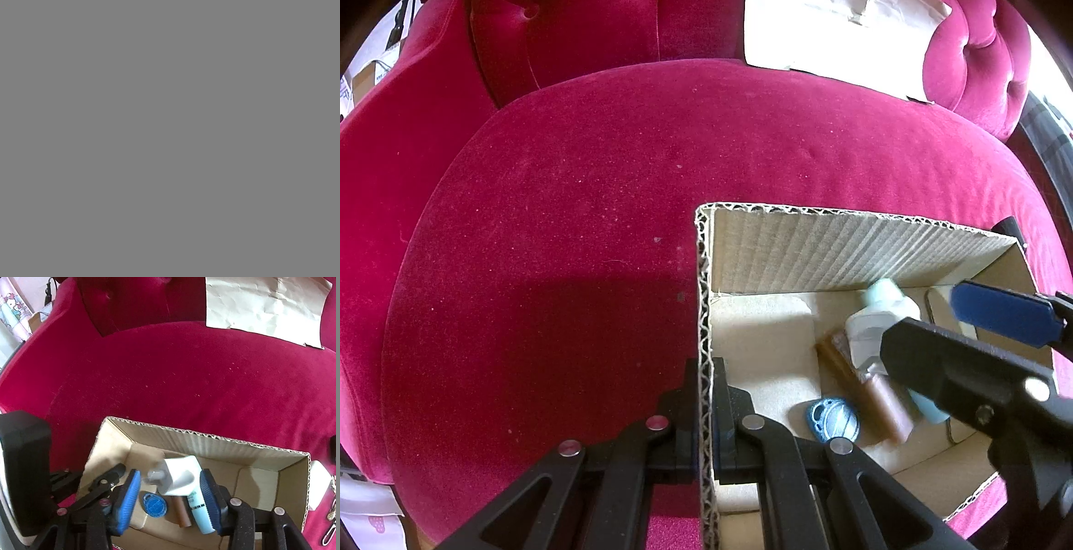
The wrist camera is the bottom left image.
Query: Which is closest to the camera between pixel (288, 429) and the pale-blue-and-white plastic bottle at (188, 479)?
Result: the pale-blue-and-white plastic bottle at (188, 479)
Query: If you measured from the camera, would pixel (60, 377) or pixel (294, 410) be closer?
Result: pixel (294, 410)
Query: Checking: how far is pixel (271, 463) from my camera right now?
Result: roughly 124 millimetres
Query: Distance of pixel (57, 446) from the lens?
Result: roughly 252 millimetres
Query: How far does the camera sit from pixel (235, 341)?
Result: roughly 259 millimetres
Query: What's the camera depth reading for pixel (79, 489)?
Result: roughly 121 millimetres
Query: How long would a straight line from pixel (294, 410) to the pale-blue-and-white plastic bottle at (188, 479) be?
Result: roughly 181 millimetres
